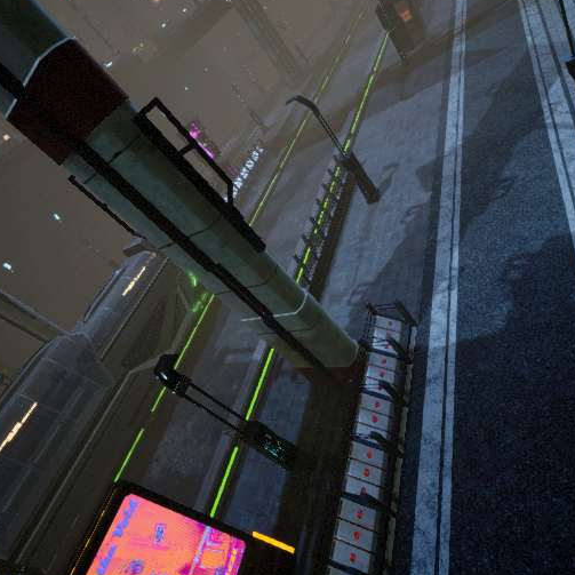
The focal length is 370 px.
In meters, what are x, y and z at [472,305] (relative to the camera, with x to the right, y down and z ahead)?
(5.05, 0.45, 10.26)

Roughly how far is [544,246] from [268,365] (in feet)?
33.6

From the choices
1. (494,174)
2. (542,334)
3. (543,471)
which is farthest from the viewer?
(494,174)

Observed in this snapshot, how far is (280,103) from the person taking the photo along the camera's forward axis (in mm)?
39516

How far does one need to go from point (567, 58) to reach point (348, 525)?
44.3ft

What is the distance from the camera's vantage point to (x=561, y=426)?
7556 millimetres

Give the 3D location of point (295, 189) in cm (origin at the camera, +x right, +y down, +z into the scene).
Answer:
(53, -695, 2503)

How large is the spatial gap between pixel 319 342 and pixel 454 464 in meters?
3.82

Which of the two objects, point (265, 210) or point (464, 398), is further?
point (265, 210)

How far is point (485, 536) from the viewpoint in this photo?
730cm

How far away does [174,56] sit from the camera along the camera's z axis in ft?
132

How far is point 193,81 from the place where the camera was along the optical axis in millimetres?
45123

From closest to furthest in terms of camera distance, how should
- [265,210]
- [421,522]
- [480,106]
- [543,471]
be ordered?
[543,471]
[421,522]
[480,106]
[265,210]

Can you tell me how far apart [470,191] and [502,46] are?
1100 centimetres

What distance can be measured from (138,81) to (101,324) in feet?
109

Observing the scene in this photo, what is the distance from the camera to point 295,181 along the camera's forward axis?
25.9 m

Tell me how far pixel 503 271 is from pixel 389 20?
2063 cm

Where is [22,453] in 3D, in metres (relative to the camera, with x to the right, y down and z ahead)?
(-10.26, 6.32, 14.40)

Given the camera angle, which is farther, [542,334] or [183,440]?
[183,440]

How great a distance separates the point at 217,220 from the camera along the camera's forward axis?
277 inches

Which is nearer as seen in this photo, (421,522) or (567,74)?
(421,522)

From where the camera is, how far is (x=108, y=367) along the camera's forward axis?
612 inches

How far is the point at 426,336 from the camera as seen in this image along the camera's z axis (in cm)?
1053
